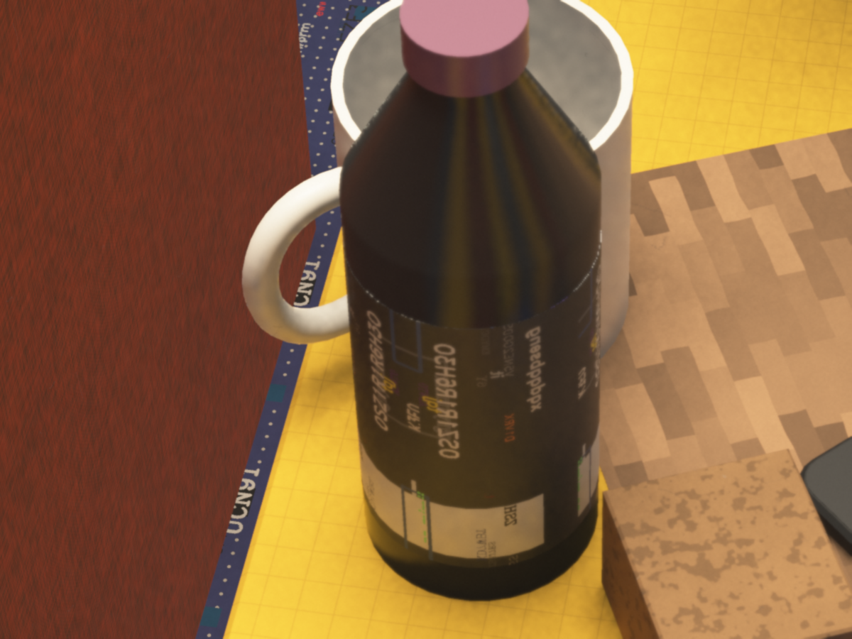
[request] Does the gap between the lens and the bottle at pixel (474, 311) exceed 300 mm? Reply YES or NO.
[reply] YES
[request] Range to the surface at (774, 520)?
[reply] 804 mm
[request] Is it the case that the surface at (302, 162) is closer to the camera than the surface at (175, 439)? Reply YES or NO.
[reply] NO
